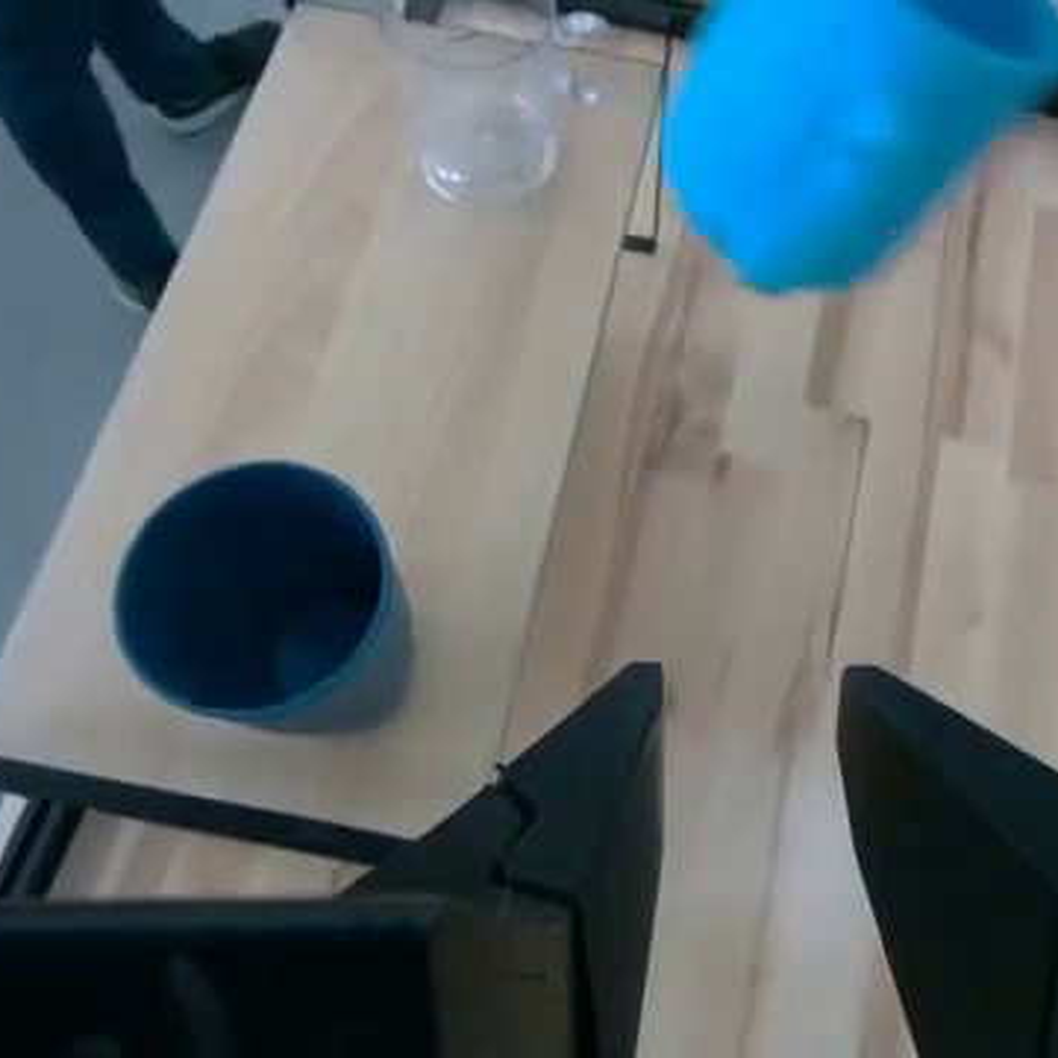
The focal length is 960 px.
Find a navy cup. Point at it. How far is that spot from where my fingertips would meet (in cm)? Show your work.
Where the fingertips would meet: at (758, 705), depth: about 11.0 cm
Navy cup: at (263, 598), depth: about 34.1 cm
Ahead = object depth - fingertip depth = 34.1 - 11.0 = 23.1 cm
Right of the fingertips: about -15.6 cm
Down from the fingertips: about 0.2 cm
Distance = sqrt(ahead^2 + right^2 + down^2) = sqrt(23.1^2 + (-15.6)^2 + 0.2^2) = 27.9 cm
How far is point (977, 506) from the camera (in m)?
0.570
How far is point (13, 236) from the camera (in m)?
1.598
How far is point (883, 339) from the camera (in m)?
0.612
